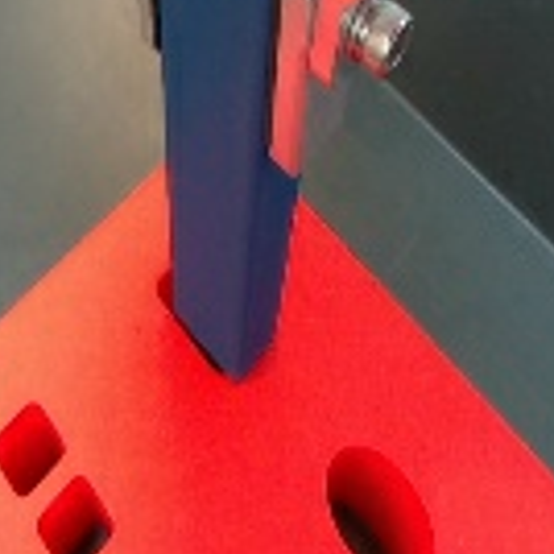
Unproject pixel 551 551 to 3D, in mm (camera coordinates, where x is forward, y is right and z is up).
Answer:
(211, 82, -62)

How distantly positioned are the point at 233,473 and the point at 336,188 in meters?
0.138

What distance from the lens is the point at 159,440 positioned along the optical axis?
0.207 meters

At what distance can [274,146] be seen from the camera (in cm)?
14.1

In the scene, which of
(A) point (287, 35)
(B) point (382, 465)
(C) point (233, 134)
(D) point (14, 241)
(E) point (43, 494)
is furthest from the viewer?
(D) point (14, 241)

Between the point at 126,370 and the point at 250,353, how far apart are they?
4.2 centimetres

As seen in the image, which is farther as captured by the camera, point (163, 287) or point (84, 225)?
point (84, 225)

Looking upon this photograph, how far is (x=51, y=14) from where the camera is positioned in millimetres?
330

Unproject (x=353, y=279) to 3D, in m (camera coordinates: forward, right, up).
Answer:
(0.237, 0.027, 0.000)

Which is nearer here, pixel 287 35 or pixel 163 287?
pixel 287 35

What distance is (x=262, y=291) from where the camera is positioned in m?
0.190

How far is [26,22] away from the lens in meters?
0.326

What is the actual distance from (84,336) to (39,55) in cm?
15.6

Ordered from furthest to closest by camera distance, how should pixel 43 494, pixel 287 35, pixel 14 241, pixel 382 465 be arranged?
1. pixel 14 241
2. pixel 382 465
3. pixel 43 494
4. pixel 287 35

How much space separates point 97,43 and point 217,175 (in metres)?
0.201

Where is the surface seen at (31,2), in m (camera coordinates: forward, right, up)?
(0.332, -0.134, 0.113)

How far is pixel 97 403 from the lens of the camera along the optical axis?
0.208m

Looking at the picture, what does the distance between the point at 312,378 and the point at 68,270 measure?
90 mm

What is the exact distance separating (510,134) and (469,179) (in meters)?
0.025

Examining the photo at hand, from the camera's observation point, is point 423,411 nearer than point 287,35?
No

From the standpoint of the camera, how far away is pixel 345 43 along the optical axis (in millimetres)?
115

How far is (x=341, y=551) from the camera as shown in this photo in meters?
0.202

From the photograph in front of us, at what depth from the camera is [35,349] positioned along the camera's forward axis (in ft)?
0.695
